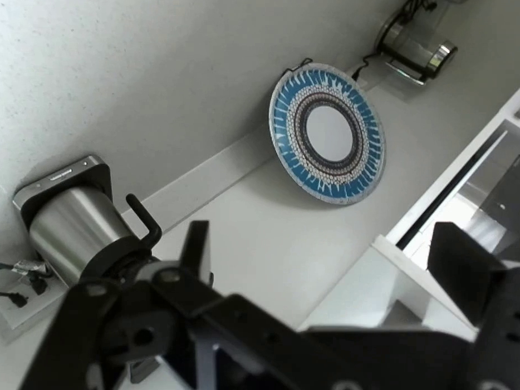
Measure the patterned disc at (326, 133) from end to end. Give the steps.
Real size ≈ 41.3 cm
Edges: (295, 70), (359, 200)
Size in the image = √((359 − 295)² + (200 − 70)²) = 145 px
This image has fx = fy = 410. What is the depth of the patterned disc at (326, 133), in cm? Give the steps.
Depth = focal length × real size / size in the image = 410 × 41.3 / 145 = 116.8 cm
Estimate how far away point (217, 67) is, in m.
0.890
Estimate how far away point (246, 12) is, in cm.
83.7
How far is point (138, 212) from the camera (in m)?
0.778
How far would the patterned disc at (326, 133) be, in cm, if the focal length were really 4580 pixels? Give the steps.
Depth = focal length × real size / size in the image = 4580 × 41.3 / 145 = 1304.5 cm
